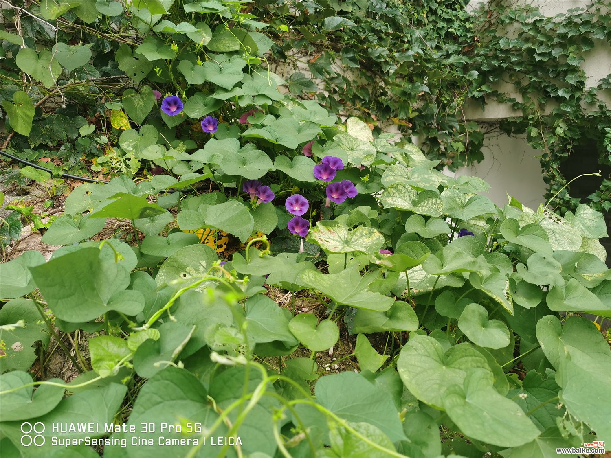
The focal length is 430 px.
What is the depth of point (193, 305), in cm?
48.8
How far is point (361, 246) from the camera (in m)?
0.637
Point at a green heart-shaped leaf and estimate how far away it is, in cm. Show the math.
Position in the image: (437, 367)
Endpoints: (398, 369), (487, 364)
Span in pixels = √((487 − 398)² + (369 − 364)²) = 89 px
Real span ≈ 10.0 cm
Distance = focal length × real span ÷ span in pixels = 430 × 10.0 ÷ 89 = 48.3 cm
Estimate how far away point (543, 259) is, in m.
0.645
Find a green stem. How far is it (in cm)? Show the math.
Position in the image: (58, 338)
Endpoints: (34, 299), (82, 373)
Span in pixels = √((82 − 34)² + (373 − 299)²) = 88 px
Real span ≈ 11.0 cm
Distance = focal length × real span ÷ span in pixels = 430 × 11.0 ÷ 88 = 53.8 cm
